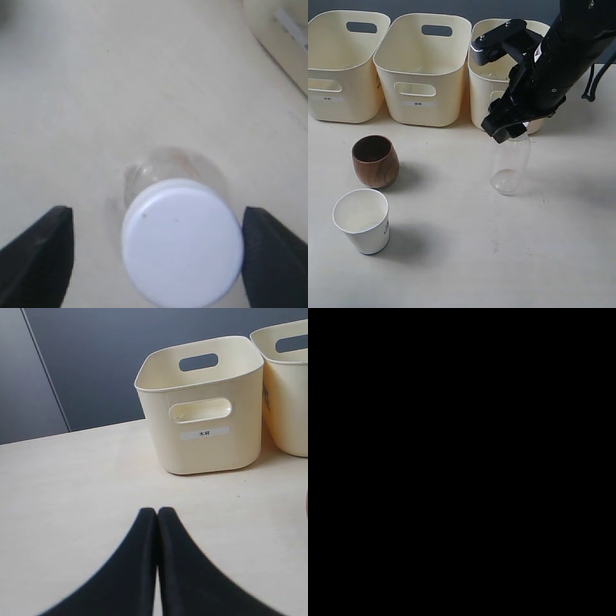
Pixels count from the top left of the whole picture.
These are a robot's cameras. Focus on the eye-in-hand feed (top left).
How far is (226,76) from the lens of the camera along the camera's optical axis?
0.886 ft

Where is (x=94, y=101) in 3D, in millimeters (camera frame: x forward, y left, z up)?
(268, 44, 39)

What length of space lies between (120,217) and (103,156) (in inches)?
1.82

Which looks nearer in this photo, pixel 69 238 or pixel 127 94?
pixel 69 238

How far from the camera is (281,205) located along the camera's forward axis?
27.5 centimetres

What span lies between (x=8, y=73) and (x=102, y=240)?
5.43 inches

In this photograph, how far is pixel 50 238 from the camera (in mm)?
96

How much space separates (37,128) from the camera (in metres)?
0.27

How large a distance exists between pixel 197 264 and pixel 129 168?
0.16 metres

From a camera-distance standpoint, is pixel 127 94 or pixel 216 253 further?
pixel 127 94

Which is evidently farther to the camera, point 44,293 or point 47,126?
point 47,126

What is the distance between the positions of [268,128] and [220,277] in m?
0.18

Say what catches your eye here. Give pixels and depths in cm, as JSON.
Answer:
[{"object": "white cap", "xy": [182, 253], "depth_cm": 11.5}]

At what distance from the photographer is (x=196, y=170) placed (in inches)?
10.72

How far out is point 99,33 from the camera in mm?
266

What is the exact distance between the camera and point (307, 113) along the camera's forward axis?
273 millimetres

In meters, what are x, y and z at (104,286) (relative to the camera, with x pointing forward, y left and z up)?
(0.272, 0.036, -0.096)

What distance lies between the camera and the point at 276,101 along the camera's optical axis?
0.27 meters
